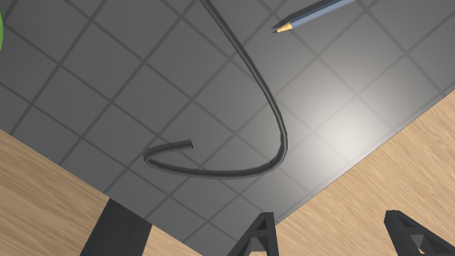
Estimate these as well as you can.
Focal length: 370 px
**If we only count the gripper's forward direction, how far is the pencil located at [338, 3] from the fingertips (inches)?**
8.0

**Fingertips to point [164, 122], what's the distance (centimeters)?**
25.5

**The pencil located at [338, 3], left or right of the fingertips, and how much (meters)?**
right 0.047

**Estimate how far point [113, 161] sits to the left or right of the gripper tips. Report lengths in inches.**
left 6.7

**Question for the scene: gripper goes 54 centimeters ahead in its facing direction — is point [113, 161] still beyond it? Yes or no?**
no

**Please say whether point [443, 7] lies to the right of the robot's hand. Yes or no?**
yes

